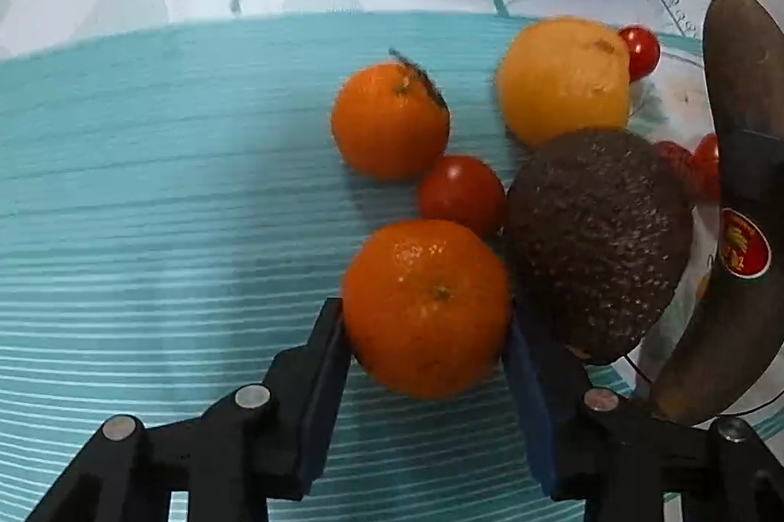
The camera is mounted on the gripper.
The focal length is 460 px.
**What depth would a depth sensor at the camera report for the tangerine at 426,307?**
0.101 m

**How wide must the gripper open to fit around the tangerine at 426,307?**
0.041 m

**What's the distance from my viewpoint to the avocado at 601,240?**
0.113 m

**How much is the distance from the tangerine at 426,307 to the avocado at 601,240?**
0.050 m

